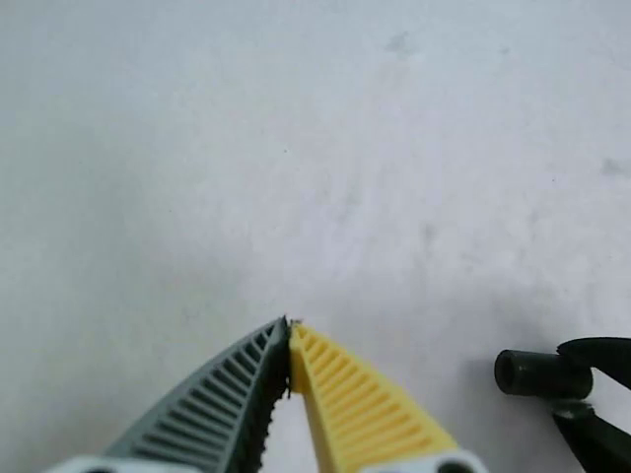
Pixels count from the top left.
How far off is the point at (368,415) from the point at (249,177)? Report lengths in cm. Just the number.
14.8

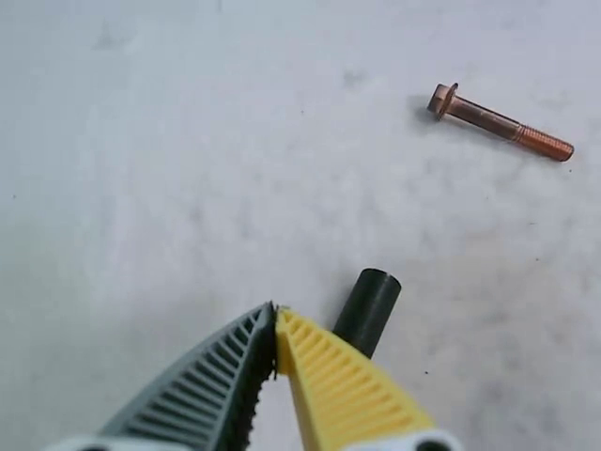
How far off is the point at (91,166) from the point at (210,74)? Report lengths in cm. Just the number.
7.7

